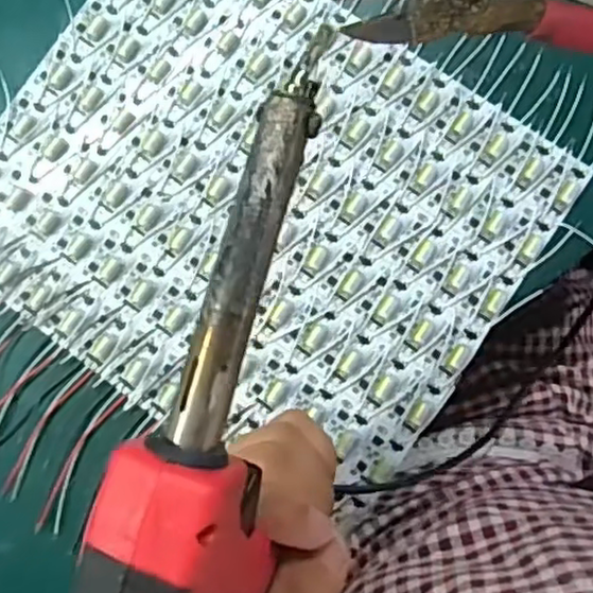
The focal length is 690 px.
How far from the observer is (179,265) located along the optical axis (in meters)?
0.386

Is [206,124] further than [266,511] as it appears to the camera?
Yes

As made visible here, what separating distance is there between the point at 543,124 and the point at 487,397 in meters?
0.197

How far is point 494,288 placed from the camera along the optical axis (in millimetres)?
373

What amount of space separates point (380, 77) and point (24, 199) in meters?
0.212

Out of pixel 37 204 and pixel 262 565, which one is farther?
pixel 37 204

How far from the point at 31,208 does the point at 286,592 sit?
24.9 centimetres

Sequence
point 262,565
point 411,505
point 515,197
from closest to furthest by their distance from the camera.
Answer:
1. point 262,565
2. point 515,197
3. point 411,505

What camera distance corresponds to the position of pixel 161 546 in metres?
0.158

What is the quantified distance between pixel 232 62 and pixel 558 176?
191 mm

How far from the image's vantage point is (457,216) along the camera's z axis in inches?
14.71

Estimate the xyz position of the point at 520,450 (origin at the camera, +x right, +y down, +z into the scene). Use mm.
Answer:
(141, 94, 455)

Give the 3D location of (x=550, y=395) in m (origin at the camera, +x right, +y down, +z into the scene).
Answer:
(0.175, 0.065, 0.492)

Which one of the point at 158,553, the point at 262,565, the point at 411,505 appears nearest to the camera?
the point at 158,553

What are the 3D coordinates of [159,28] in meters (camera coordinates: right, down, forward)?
(-0.079, -0.155, 0.380)

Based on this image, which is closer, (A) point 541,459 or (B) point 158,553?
(B) point 158,553

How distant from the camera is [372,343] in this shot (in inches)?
14.94

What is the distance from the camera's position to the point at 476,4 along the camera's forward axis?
165 millimetres

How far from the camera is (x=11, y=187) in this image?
38.9 centimetres

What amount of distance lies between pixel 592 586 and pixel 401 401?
0.465 feet

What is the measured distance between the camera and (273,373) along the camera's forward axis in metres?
0.384

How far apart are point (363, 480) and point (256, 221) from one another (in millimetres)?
252

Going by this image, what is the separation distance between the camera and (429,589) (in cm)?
29.4
